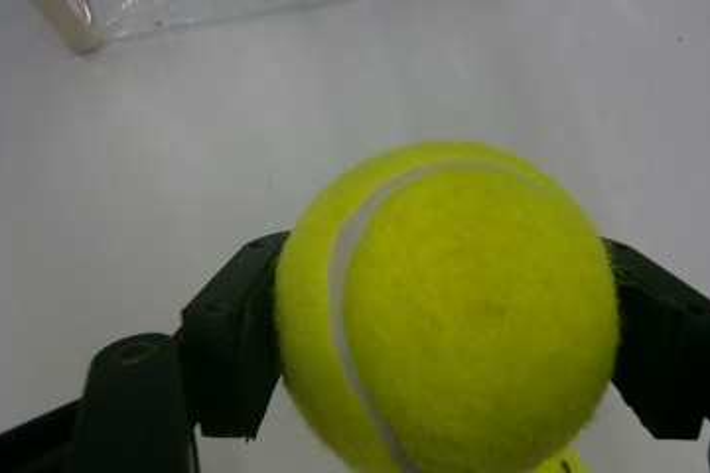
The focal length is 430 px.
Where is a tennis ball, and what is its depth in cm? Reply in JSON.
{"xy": [446, 310], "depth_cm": 6.4}
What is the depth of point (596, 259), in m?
0.072
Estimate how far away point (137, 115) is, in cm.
17.8
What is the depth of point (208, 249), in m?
0.178
